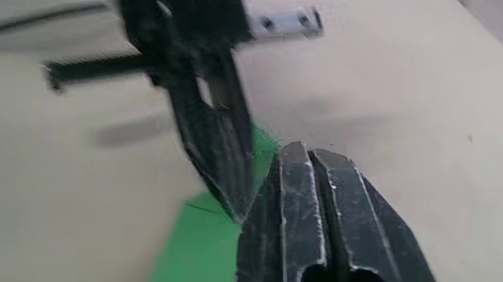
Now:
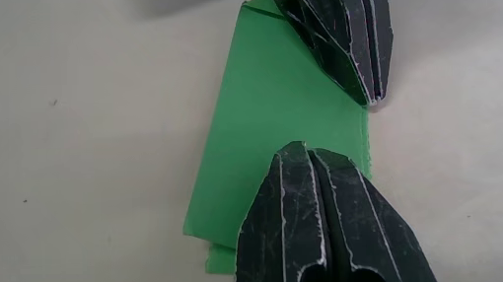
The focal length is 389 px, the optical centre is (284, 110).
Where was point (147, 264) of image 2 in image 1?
out of view
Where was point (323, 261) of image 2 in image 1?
on the gripper
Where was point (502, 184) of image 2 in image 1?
out of view
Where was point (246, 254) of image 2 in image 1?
on the gripper
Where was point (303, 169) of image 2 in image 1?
on the gripper
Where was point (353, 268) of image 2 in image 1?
on the gripper
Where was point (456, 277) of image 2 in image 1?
out of view
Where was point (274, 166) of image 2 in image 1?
on the gripper
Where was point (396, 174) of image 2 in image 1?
out of view
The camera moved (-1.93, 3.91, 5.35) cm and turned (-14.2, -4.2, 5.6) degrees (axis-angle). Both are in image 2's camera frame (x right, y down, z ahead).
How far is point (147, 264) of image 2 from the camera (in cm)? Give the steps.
Match in image 1: out of view, so can't triangulate
Depth ≈ 9.6 cm
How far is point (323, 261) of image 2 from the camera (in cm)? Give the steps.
Match in image 1: it moves with the camera, so can't triangulate
Depth ≈ 6.0 cm
